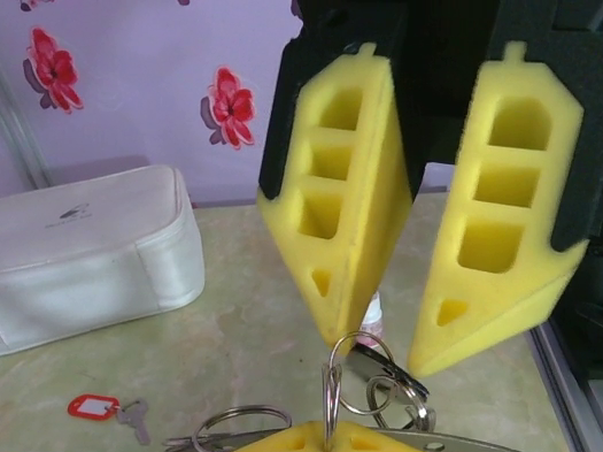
With col = int(2 * x / width), which index would the white case at pixel x=62, y=261 get, column 1 or column 0?
Answer:
column 0
To close the horizontal gap between the red tag at pixel x=93, y=407 and the gripper by moving only the gripper, should it be shifted right or left?
Answer:
left
Which side edge of the frame is the white case at pixel x=62, y=261 farthest from: right or left?
Answer:
right
If the photo were mistakenly rotated 180 degrees and then flipped top-to-bottom, which side of centre would the red tag at pixel x=93, y=407 be on, left or right?
Answer:
right
